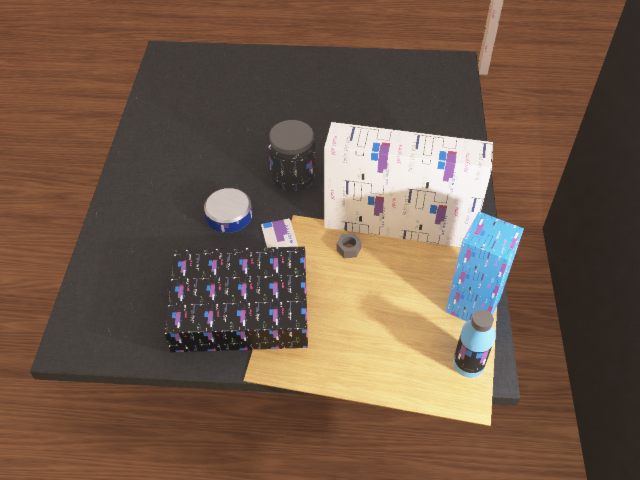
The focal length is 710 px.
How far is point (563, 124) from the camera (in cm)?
238.8
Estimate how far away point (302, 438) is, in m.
1.69
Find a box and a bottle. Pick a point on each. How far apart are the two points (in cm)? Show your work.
Box: at (404, 183), depth ≈ 116.2 cm
Bottle: at (474, 344), depth ≈ 102.5 cm
Offset across the image ≈ 25.8 cm
Depth offset = 116.2 - 102.5 = 13.7 cm
Distance = √(offset across the image² + depth offset²) = √(25.8² + 13.7²) = 29.2 cm
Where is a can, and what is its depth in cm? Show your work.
Position in the image: (228, 210)
Edge pixels: (205, 215), (250, 206)
Apparent span = √((250 - 205)² + (215 - 206)²) = 46 px
Real span ≈ 8.2 cm
Distance = focal length · real span / apparent span = 710 · 8.2 / 46 = 126.6 cm
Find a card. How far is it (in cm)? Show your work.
Position in the image: (279, 234)
Edge pixels: (265, 237), (293, 232)
Apparent span = √((293 - 265)² + (237 - 232)²) = 28 px
Real span ≈ 5.2 cm
Distance = focal length · real span / apparent span = 710 · 5.2 / 28 = 131.9 cm
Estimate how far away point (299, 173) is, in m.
1.31
